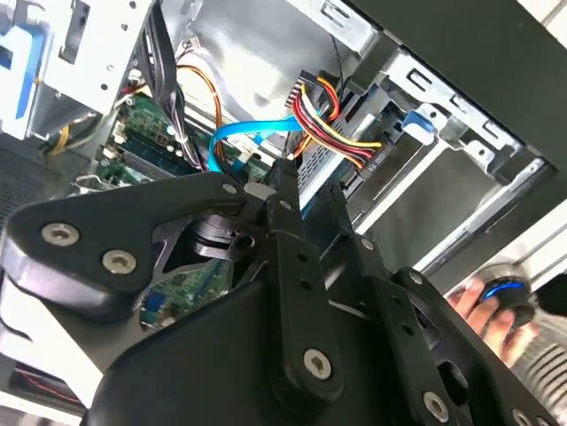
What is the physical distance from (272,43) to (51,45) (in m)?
0.187

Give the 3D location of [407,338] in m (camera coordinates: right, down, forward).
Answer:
(0.029, 0.029, 0.080)

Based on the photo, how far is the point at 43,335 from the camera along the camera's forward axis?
0.064 meters

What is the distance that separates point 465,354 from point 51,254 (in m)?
0.100

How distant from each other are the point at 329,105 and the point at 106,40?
13.6 cm

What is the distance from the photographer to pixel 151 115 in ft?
1.057

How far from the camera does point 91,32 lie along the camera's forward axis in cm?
15.4

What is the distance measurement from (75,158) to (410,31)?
332mm

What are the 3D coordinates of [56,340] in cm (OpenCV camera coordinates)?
(-4.1, 2.3, 6.3)

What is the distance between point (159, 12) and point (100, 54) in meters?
0.041

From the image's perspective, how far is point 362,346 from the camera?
8.1 cm

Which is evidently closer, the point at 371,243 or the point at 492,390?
the point at 492,390

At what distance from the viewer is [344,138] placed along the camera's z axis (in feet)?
0.610

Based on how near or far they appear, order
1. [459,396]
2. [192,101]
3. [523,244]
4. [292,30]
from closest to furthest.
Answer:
[459,396] < [292,30] < [192,101] < [523,244]

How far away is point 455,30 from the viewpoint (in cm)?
13.9

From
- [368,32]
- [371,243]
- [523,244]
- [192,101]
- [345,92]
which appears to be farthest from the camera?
[523,244]

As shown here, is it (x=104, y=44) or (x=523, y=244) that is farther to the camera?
(x=523, y=244)

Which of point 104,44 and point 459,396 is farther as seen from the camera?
point 104,44

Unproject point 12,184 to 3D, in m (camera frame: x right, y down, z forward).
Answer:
(-0.221, -0.022, 0.286)

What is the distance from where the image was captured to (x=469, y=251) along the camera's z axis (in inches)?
7.87

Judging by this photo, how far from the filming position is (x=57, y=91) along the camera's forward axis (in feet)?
0.632

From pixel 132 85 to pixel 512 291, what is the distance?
18.09 inches

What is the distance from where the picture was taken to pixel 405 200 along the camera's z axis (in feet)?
0.986
